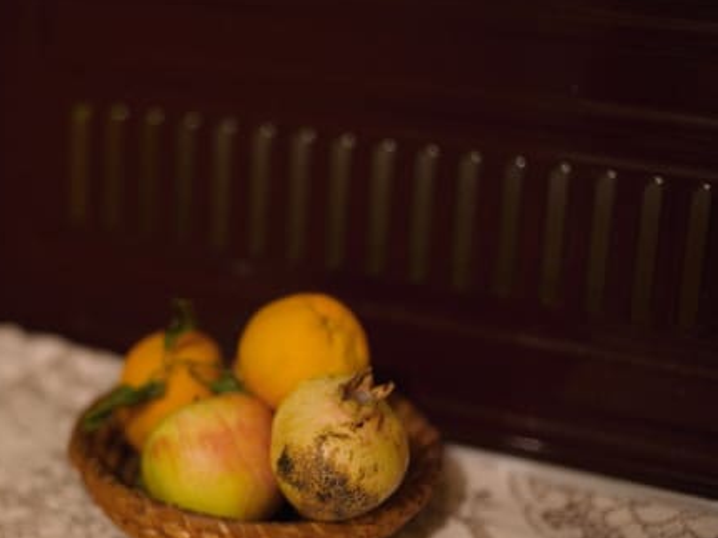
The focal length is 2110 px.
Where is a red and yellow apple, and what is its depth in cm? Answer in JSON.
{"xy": [214, 458], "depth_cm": 119.6}
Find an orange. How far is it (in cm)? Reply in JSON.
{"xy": [299, 345], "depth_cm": 123.4}
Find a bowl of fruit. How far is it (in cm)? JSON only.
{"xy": [259, 447], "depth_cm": 120.7}
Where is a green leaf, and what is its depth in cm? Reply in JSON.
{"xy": [120, 402], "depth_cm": 126.7}
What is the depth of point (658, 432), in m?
1.34
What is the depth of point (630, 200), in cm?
131.4
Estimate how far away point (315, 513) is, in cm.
118.4
